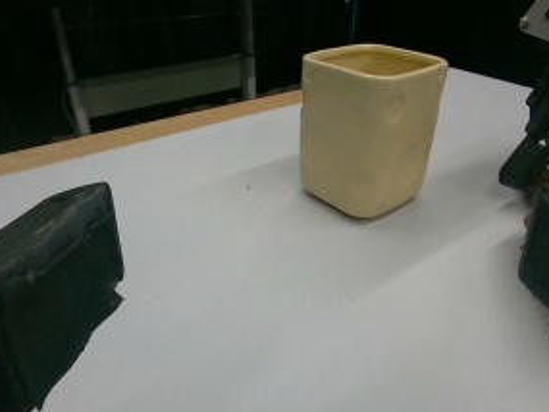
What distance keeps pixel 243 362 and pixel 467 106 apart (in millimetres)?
463

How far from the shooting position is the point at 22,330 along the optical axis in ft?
0.20

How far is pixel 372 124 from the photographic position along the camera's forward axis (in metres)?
0.27

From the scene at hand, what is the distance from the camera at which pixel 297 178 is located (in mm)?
369

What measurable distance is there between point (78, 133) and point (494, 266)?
5.325ft

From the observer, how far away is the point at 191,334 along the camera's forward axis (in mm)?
219

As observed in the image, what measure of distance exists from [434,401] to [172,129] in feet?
1.34

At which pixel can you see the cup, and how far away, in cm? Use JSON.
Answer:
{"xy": [372, 129], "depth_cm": 26.8}

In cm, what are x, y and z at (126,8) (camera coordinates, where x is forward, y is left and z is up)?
(181.3, 63.2, 84.4)

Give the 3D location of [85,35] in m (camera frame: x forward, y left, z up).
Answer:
(1.773, 0.786, 0.711)

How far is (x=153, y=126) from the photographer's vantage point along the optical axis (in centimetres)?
51.3

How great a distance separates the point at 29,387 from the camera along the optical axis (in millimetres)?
64

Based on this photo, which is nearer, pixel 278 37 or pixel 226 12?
pixel 226 12

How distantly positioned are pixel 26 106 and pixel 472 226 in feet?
5.54

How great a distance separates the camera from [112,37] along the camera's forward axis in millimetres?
1838

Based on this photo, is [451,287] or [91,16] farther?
[91,16]

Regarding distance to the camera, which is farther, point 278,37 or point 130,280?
point 278,37

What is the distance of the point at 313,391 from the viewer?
0.19 meters
